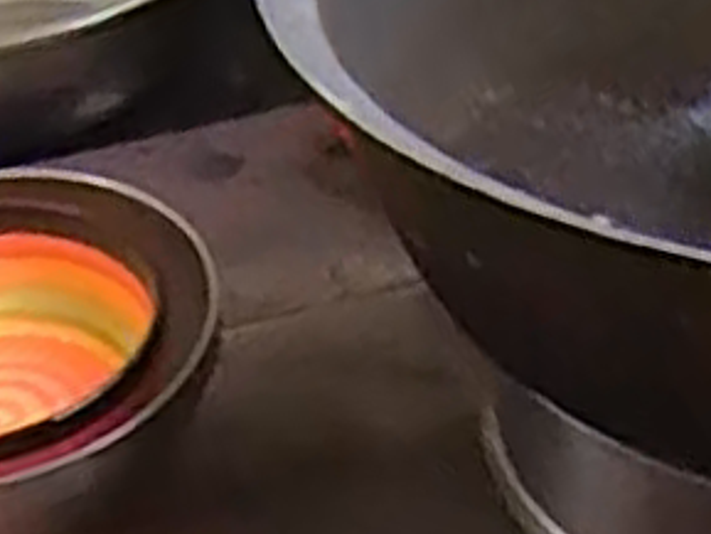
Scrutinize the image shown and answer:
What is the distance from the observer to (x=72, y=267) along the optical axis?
0.63 m

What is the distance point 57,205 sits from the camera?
62.5 centimetres

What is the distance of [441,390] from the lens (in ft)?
2.07

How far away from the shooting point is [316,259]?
0.71 m

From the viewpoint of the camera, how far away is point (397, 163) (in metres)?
0.41

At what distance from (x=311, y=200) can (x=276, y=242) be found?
31 millimetres

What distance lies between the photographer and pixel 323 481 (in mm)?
596

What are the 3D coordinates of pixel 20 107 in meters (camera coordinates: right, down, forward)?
(-0.179, -0.085, 0.810)

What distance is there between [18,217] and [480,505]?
8.65 inches

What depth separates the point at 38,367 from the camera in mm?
617

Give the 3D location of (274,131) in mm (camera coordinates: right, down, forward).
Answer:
(-42, -70, 789)

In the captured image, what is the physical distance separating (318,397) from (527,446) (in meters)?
0.10

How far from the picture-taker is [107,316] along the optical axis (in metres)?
0.63

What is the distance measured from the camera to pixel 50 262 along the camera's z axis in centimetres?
62.9

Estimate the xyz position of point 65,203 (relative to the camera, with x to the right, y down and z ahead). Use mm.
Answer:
(-119, -26, 625)
